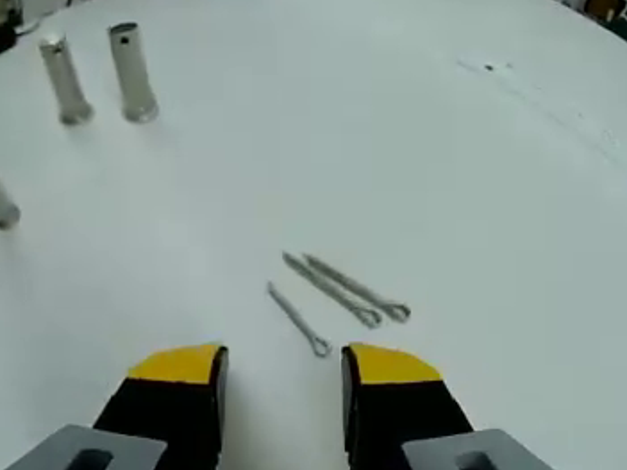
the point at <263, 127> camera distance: 9.1 in
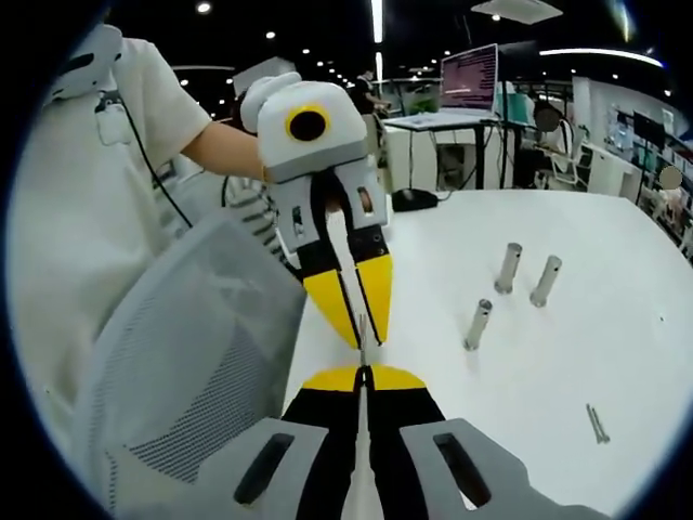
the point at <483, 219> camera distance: 15.3 in
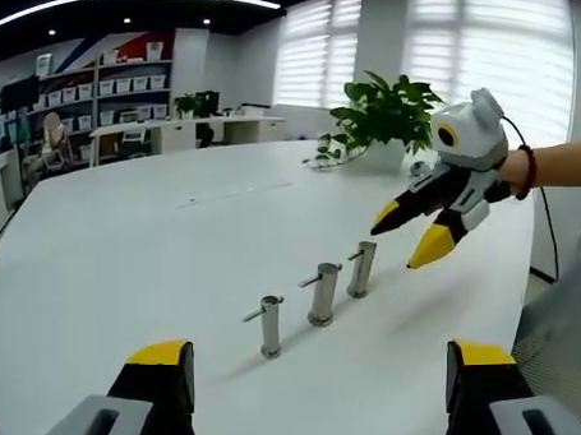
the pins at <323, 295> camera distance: 9.6 in
